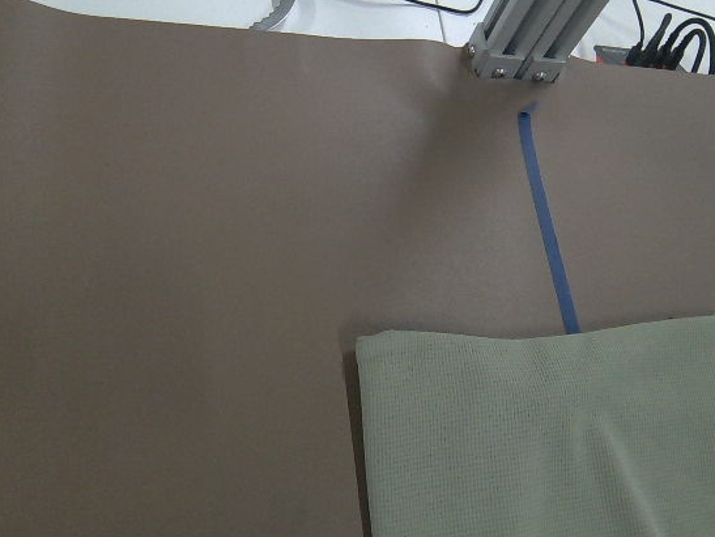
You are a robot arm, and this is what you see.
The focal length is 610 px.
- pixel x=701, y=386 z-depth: 37.7 cm
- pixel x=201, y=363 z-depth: 31.7 cm
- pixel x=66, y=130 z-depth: 35.6 cm
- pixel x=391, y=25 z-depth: 60.0 cm
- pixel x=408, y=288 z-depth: 36.3 cm
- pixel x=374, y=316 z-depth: 35.1 cm
